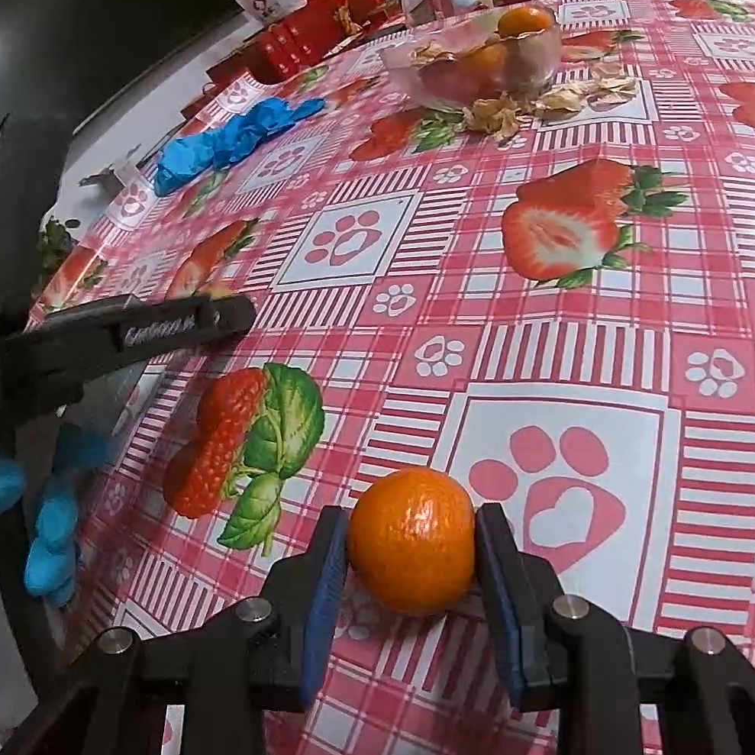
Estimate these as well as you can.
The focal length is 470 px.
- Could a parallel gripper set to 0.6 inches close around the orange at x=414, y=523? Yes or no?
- No.
